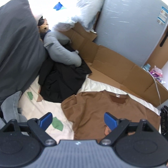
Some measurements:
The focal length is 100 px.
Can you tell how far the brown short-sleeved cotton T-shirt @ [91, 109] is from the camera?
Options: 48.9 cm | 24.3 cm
48.9 cm

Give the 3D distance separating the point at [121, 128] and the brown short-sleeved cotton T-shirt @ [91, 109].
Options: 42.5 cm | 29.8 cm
42.5 cm

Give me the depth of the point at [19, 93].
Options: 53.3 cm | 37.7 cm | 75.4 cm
37.7 cm

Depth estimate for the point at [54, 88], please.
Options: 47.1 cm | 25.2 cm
47.1 cm

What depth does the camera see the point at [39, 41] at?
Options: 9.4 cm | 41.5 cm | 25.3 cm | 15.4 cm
41.5 cm

